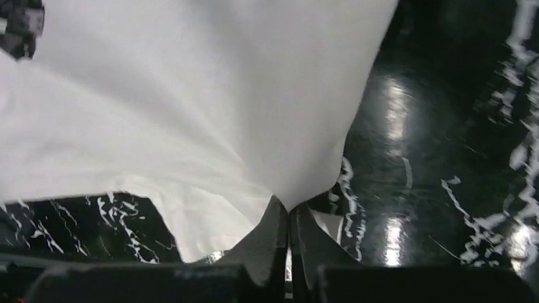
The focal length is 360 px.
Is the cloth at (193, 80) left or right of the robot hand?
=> Left
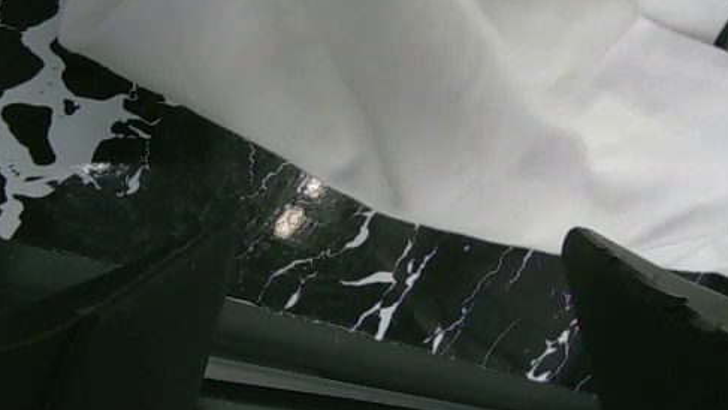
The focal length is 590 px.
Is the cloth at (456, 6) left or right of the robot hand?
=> Right
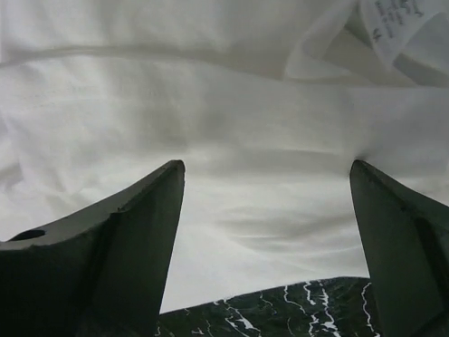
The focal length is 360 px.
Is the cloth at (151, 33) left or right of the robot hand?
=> Left
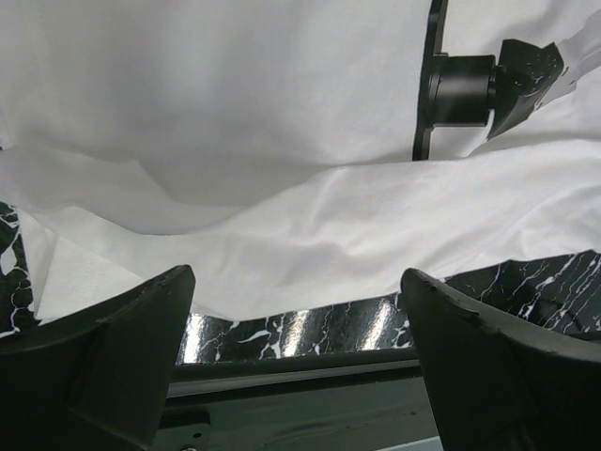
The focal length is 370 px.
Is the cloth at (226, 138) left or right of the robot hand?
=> Left
